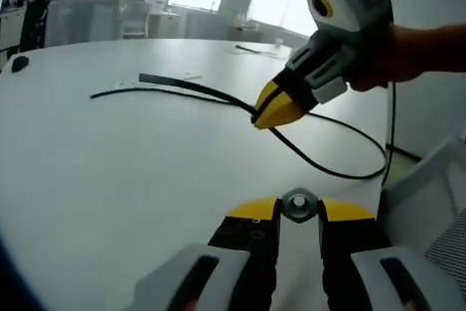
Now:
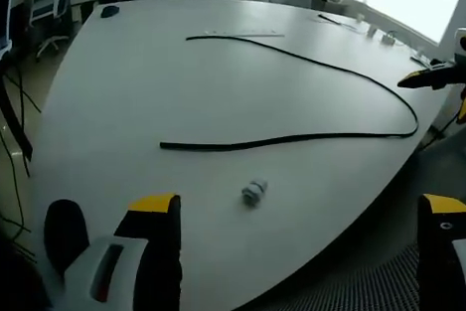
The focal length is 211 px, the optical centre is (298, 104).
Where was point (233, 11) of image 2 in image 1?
[146, 53]
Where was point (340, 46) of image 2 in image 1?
[265, 78]
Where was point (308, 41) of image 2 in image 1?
[227, 79]
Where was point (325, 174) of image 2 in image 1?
[298, 263]
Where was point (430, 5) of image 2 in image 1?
hidden
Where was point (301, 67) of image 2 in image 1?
[223, 113]
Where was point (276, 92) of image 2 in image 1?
[203, 161]
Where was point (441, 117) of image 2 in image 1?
hidden
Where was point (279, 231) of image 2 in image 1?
out of view
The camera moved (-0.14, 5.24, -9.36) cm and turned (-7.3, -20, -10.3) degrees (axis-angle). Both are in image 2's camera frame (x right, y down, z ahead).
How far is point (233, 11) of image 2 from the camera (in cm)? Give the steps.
Same point in image 1: (146, 53)
Lens distortion: too large to triangulate
Depth by eye ~ 86.7 cm
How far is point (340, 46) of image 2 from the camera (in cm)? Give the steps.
Same point in image 1: (265, 78)
Lens distortion: small
Without the rotation = (265, 78) rotated by (7.3, 20, 10.3) degrees = (347, 51)
Parallax in x = 347 - 340 = 7 px, too small to triangulate
Depth by eye ~ 87.7 cm
